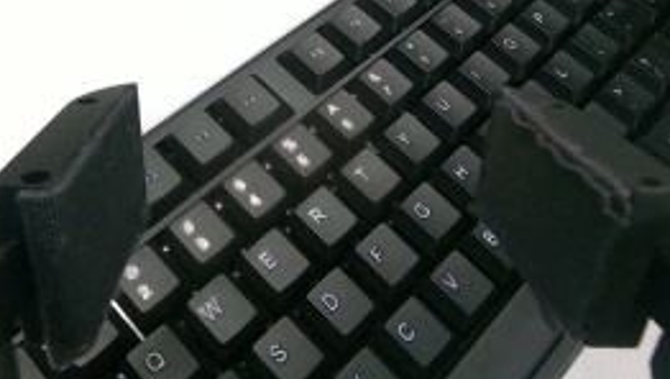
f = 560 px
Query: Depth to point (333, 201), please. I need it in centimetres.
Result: 15.6 cm.
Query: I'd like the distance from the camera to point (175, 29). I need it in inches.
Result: 7.8 in.
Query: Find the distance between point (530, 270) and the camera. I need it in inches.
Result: 3.9 in.
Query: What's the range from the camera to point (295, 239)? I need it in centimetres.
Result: 15.2 cm.
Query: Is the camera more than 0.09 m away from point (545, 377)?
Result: Yes.
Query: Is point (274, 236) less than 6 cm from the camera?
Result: No.
